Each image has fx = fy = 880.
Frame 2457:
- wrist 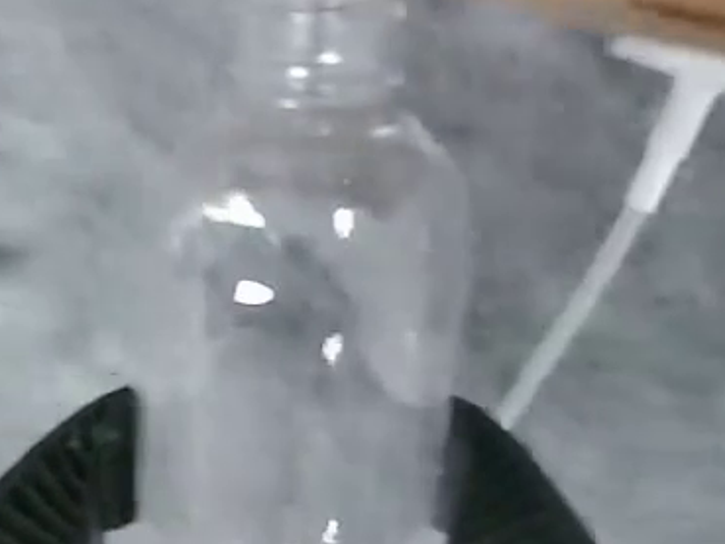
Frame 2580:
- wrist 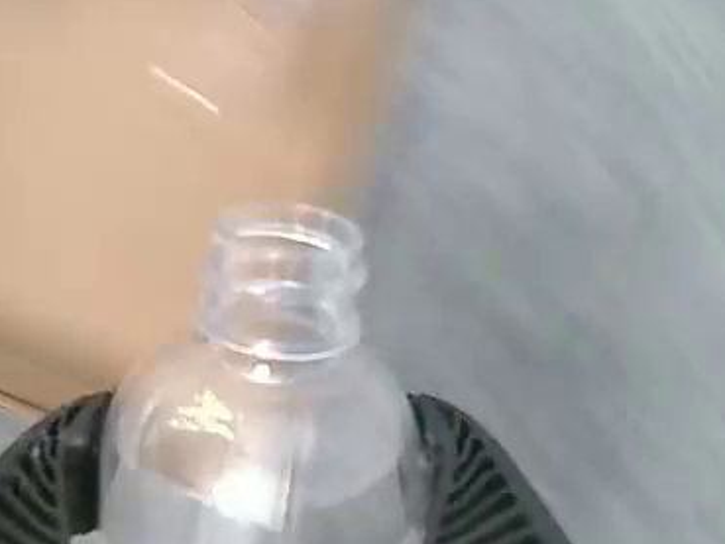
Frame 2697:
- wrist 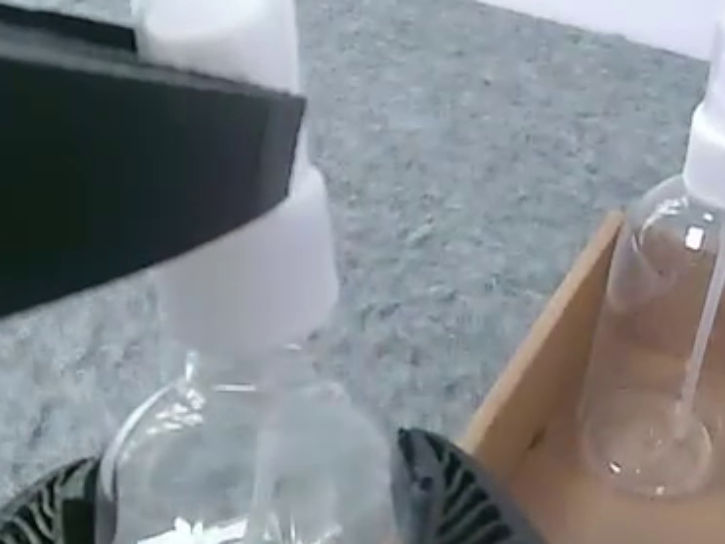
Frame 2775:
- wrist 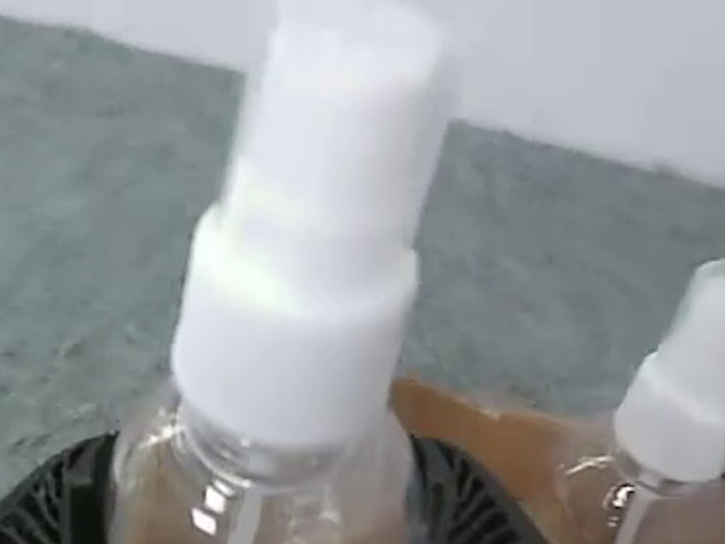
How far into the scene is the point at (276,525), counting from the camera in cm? The range from the camera to the point at (276,525) is 10.8 centimetres.
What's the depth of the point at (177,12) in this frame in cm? The image puts the point at (177,12) at a depth of 58.7 centimetres.
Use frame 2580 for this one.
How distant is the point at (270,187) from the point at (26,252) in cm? The distance of the point at (26,252) from the point at (270,187) is about 7.5 centimetres.
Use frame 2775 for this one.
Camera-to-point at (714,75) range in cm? The camera is separated from the point at (714,75) by 52.0 centimetres.
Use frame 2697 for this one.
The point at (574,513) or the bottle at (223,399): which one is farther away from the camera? Between the point at (574,513) and the bottle at (223,399), the greater distance from the camera belongs to the point at (574,513).
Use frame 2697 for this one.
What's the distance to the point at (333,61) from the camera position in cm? Along the camera's viewing axis, the point at (333,61) is 57.8 centimetres out.
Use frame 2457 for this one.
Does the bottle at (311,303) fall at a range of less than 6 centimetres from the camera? no
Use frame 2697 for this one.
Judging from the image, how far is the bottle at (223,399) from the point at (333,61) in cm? Straight-line distance, the bottle at (223,399) to the point at (333,61): 48.7 centimetres.
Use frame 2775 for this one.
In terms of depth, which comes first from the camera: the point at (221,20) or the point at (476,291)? Between the point at (221,20) and the point at (476,291), the one closer to the camera is the point at (476,291).
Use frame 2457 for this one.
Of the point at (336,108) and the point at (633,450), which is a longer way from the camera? Comparing the point at (633,450) and the point at (336,108), the more distant object is the point at (633,450).
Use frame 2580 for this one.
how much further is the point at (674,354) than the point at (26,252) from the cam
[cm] The point at (674,354) is more remote from the camera than the point at (26,252) by 5.2 centimetres.
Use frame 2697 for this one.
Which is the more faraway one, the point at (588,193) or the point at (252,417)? Ranking the point at (588,193) and the point at (252,417) by depth, the farther comes out as the point at (588,193).
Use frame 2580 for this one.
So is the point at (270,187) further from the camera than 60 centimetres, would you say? no
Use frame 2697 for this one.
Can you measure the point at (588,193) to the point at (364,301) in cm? The segment joining the point at (588,193) and the point at (364,301) has a length of 14.5 centimetres.
